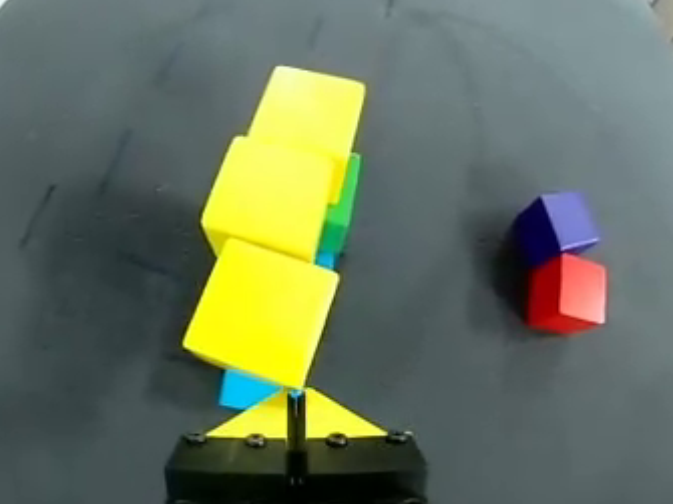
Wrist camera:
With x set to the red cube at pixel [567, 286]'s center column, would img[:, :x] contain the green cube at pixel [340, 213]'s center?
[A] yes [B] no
[A] yes
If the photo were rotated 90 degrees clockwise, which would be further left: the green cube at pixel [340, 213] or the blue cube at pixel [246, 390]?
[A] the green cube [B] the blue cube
[B] the blue cube
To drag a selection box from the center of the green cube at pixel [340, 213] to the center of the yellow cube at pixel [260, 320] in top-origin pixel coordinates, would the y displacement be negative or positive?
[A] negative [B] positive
[B] positive
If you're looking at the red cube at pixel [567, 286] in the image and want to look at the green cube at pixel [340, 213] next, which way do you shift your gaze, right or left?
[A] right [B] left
[B] left
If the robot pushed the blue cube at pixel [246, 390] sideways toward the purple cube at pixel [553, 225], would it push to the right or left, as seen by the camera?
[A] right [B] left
[A] right
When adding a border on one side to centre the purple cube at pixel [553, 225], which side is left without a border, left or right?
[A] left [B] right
[A] left
